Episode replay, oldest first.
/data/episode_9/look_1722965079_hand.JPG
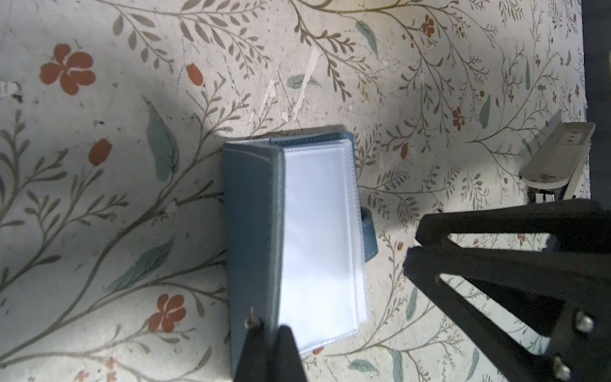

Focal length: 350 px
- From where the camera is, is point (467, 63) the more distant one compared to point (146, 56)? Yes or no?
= Yes
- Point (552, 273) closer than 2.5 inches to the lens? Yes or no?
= No
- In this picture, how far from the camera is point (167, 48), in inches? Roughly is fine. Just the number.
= 5
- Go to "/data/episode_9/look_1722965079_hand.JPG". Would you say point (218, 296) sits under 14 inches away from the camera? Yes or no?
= Yes
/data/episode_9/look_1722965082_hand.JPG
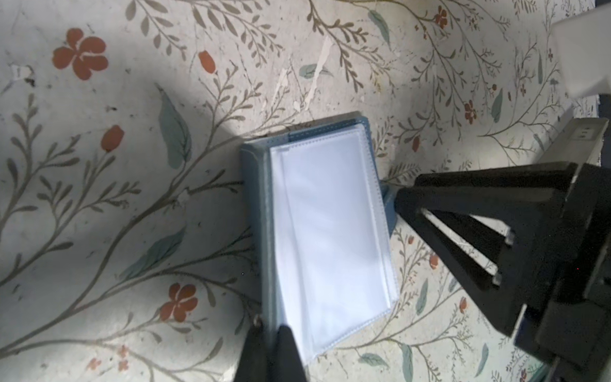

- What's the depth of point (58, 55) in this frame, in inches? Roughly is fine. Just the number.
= 4
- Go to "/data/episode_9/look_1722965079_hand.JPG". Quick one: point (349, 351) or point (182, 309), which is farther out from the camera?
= point (349, 351)
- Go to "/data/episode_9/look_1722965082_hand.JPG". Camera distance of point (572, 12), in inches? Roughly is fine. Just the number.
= 18
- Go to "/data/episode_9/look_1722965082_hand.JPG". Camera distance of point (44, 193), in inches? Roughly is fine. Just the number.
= 4
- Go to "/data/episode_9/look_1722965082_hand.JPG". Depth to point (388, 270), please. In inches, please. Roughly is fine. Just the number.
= 8
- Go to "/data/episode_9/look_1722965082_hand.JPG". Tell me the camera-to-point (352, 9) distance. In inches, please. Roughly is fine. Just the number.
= 8
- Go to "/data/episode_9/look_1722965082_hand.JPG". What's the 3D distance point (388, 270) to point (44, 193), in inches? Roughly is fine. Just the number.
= 6
